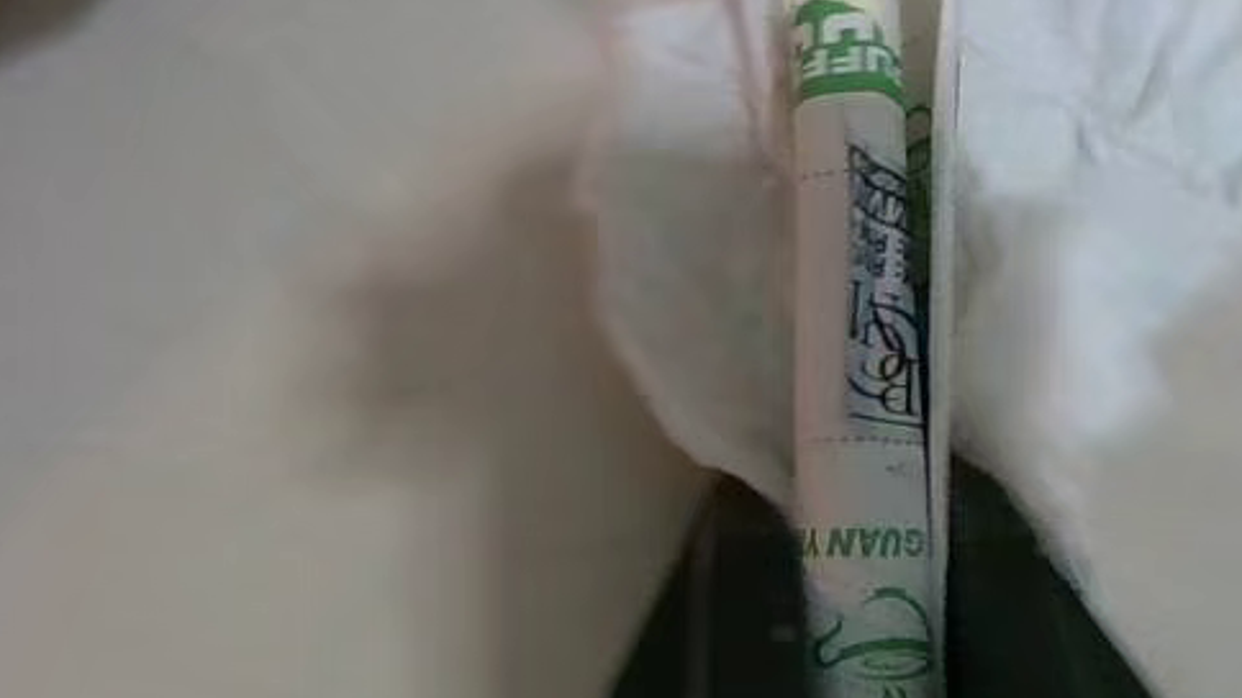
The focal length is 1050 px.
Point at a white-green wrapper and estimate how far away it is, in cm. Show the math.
Location: (860, 334)
Edge pixels: (796, 410), (927, 404)
Span in pixels = sqrt((927 - 796)^2 + (410 - 404)^2) = 131 px
Real span: about 1.1 cm
Depth = focal length * real span / span in pixels = 1050 * 1.1 / 131 = 8.8 cm
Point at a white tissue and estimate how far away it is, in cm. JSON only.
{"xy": [1130, 150], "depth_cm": 10.4}
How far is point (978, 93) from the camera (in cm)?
10.4
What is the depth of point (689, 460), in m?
0.09
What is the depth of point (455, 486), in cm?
9.8
